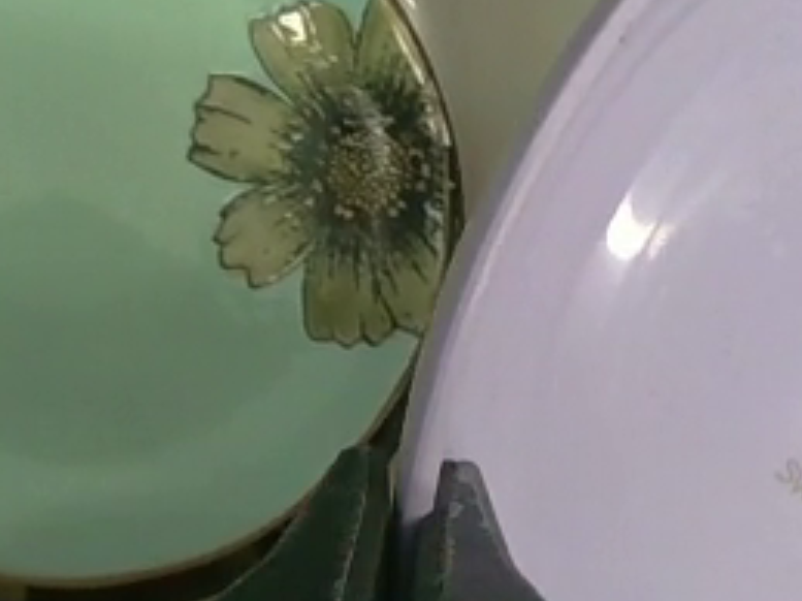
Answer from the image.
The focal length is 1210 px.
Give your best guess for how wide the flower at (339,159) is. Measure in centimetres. Approx. 6.8 centimetres
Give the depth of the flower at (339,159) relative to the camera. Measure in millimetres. Approx. 350 millimetres
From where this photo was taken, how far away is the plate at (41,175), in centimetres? Approx. 30.5 centimetres
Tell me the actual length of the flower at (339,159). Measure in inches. Approx. 3.9 inches
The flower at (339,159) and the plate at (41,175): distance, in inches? Approx. 3.3 inches
